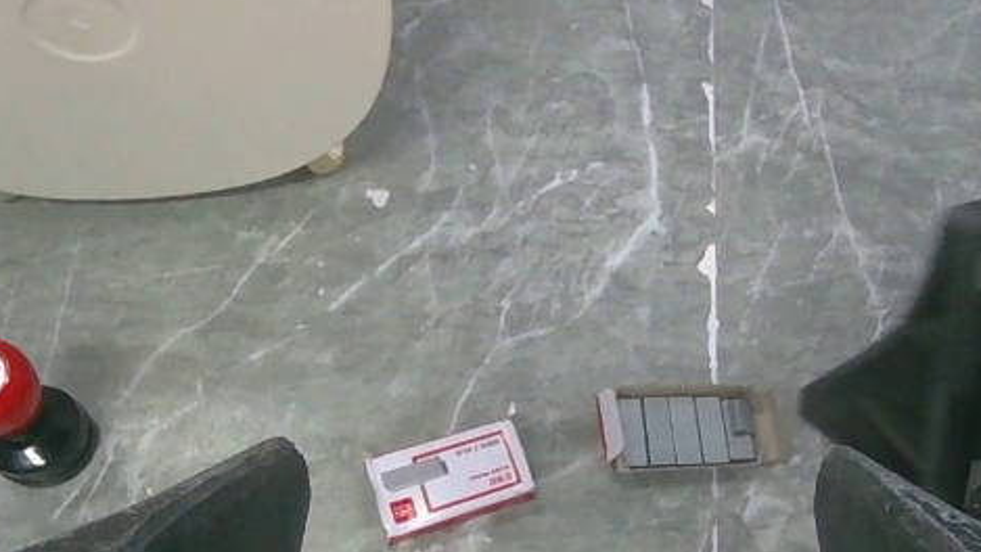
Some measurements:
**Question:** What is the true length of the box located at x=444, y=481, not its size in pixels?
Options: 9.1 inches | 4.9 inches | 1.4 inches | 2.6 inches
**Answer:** 2.6 inches

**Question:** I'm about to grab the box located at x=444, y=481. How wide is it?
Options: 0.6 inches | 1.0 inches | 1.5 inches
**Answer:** 1.5 inches

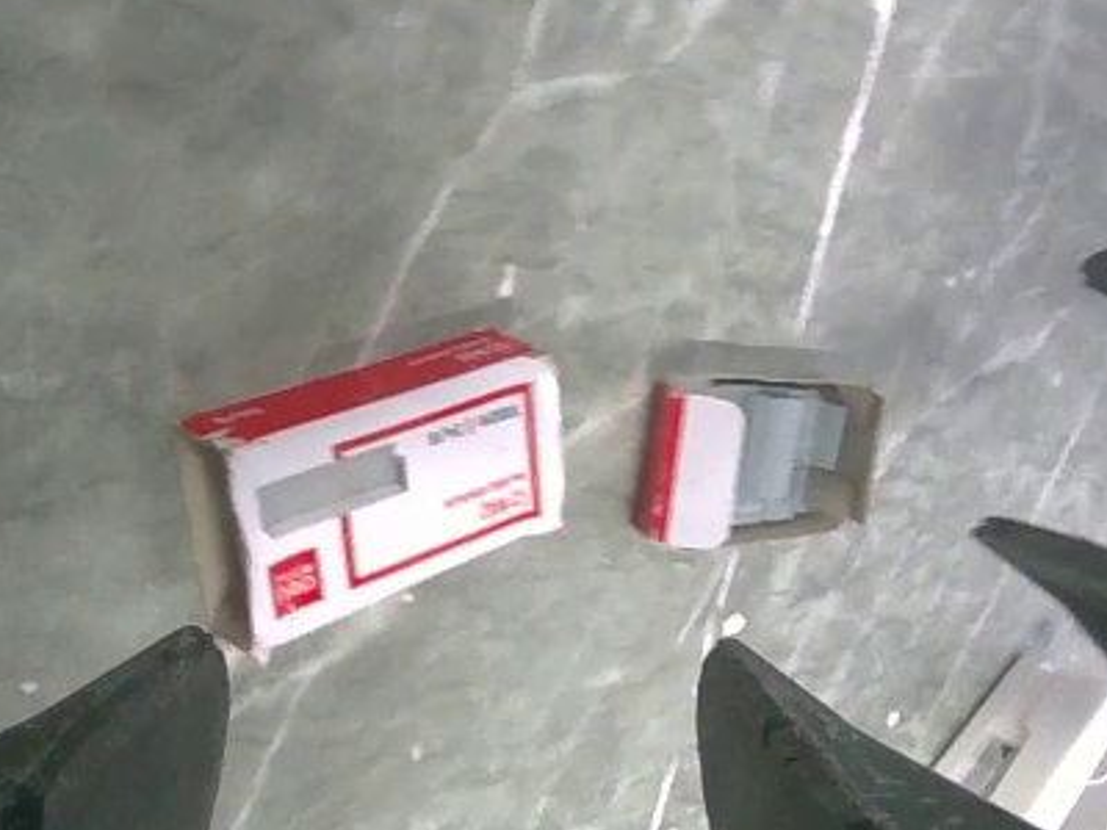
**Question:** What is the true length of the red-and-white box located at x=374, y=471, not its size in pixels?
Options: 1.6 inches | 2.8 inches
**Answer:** 2.8 inches

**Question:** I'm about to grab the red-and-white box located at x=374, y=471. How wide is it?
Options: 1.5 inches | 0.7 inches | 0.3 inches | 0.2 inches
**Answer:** 1.5 inches

